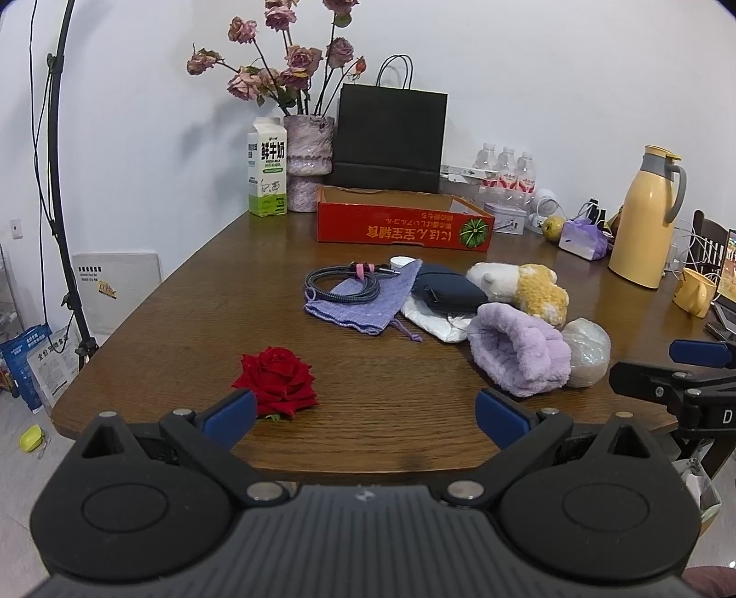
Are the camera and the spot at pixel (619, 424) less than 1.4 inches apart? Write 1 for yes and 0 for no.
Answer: 0
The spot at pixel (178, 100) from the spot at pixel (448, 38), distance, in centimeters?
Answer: Roughly 77.0 centimeters.
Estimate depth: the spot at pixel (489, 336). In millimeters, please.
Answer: Roughly 295 millimeters.
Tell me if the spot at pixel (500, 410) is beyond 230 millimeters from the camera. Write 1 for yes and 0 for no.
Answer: 0
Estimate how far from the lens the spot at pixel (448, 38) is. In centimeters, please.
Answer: Roughly 69.8 centimeters.
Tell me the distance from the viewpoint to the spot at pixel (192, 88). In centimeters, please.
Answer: Roughly 72.7 centimeters.
